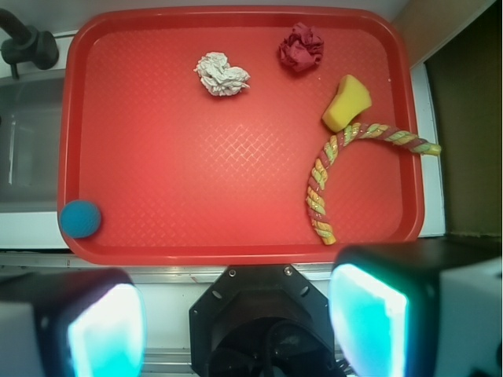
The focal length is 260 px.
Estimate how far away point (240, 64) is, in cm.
30.3
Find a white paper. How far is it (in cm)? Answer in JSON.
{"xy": [222, 75], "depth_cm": 28.5}
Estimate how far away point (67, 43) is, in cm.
30.6
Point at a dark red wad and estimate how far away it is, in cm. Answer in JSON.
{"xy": [300, 47], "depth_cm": 27.4}
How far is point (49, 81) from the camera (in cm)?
30.2
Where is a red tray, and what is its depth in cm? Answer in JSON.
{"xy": [236, 228], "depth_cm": 28.7}
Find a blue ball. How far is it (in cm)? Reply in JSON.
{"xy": [81, 219], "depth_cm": 26.4}
